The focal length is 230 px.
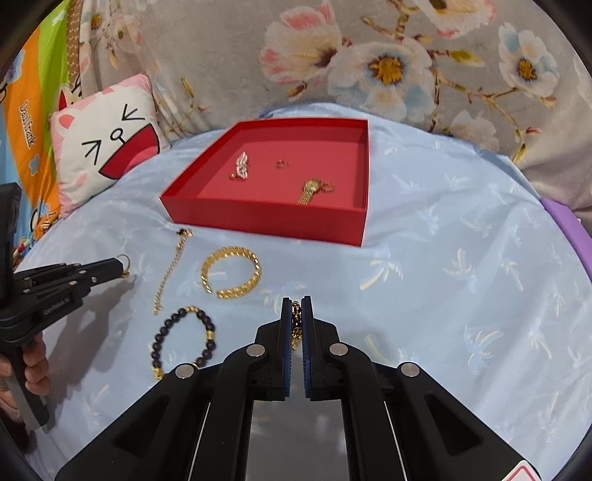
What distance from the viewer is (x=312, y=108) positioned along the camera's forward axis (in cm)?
42.2

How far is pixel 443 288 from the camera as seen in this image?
175 mm

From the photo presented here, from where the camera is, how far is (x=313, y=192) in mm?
282

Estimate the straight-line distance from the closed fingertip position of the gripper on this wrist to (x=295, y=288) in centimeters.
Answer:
6.4

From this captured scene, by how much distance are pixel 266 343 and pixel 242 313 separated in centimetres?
9.9

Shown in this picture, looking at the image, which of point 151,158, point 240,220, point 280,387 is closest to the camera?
point 280,387

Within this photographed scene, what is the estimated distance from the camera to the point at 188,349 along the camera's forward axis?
153mm

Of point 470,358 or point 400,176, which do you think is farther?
point 400,176

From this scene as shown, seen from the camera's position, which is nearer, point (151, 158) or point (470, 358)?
point (470, 358)

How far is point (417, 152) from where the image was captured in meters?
0.326

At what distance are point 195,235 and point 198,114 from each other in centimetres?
45.1

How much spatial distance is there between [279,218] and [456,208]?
235 mm

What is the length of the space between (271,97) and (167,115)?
1.161 ft

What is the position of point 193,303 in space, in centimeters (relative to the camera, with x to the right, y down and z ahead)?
(-9.3, 5.0, 18.6)

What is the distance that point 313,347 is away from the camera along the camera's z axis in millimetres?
80

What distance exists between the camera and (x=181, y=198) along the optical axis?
234 millimetres

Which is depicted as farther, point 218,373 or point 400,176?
point 400,176

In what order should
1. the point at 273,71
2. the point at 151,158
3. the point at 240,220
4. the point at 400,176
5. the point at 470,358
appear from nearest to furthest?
1. the point at 470,358
2. the point at 240,220
3. the point at 400,176
4. the point at 273,71
5. the point at 151,158

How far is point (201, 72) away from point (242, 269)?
20.38 inches

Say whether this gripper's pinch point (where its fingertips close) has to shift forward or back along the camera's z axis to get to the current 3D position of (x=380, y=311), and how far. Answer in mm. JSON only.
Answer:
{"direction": "forward", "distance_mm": 41}

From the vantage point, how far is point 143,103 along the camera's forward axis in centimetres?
43.9

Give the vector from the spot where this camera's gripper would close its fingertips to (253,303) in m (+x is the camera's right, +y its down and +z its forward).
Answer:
(-0.038, 0.009, 0.055)

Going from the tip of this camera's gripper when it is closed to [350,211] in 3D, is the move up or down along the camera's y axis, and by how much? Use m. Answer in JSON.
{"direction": "up", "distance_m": 0.068}

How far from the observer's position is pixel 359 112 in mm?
393

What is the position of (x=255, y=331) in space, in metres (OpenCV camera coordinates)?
(-0.032, 0.063, 0.165)

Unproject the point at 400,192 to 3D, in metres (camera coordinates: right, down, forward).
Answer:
(0.140, -0.077, 0.284)

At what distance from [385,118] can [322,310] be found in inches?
16.75
